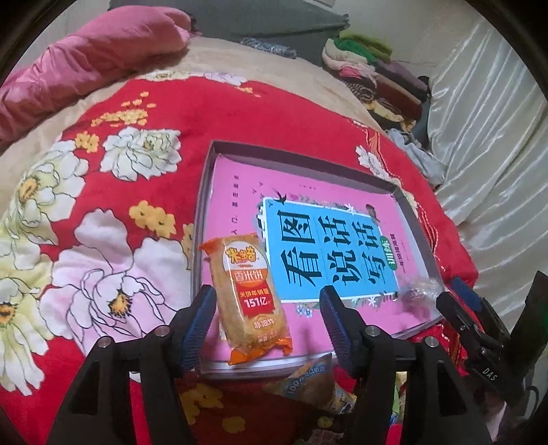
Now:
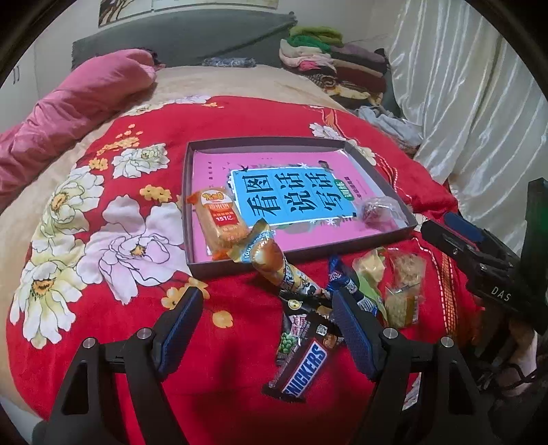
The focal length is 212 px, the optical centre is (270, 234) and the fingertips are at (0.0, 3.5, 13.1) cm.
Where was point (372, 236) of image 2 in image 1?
[411, 328]
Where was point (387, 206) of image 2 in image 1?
[433, 293]
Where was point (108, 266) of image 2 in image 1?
[78, 328]
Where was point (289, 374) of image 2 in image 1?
out of view
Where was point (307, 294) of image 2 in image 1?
[340, 413]
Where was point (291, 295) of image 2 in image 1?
[322, 411]
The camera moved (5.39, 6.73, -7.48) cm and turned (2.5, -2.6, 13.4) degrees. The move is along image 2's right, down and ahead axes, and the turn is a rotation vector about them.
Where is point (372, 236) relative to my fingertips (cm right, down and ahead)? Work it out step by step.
Same point in image 1: (411, 328)
Lens distortion: too large to triangulate
Depth ≈ 22.1 cm
Right of the camera ≈ 11.6 cm
Down from the camera ≈ 0.2 cm
Offset = (right, down, depth) - fingertips = (11.6, 0.2, 22.1) - (0.0, 3.5, 13.1) = (11.6, -3.3, 9.0) cm
Is that point where the fingertips would close? no
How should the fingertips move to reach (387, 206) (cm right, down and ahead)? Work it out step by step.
Same point in image 1: (433, 293)
Lens distortion: too large to triangulate
Depth ≈ 24.5 cm
Right of the camera ≈ 15.4 cm
Down from the camera ≈ -3.7 cm
Offset = (right, down, depth) - fingertips = (15.4, -3.7, 24.5) - (0.0, 3.5, 13.1) = (15.4, -7.2, 11.4) cm
Is that point where the fingertips would close? no
